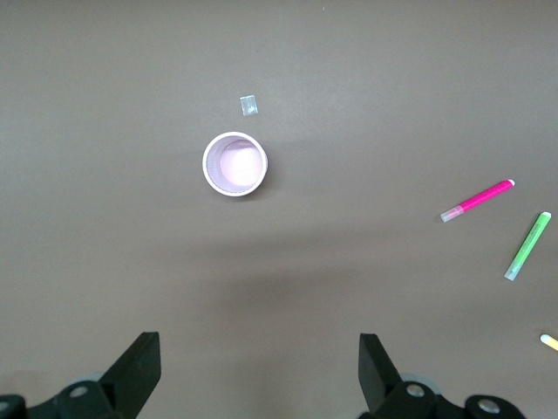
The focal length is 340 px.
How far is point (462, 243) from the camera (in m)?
0.590
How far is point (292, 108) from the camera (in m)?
0.556
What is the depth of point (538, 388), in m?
0.631
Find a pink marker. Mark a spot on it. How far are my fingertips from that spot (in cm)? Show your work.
Where the fingertips would meet: pixel (260, 341), depth ≈ 16.4 cm
Pink marker: pixel (502, 187), depth ≈ 57.0 cm
Ahead = object depth - fingertip depth = 57.0 - 16.4 = 40.6 cm
Right of the fingertips ≈ 38.6 cm
Down from the fingertips ≈ -10.7 cm
Straight-line distance = sqrt(ahead^2 + right^2 + down^2) = sqrt(40.6^2 + 38.6^2 + (-10.7)^2) = 57.0 cm
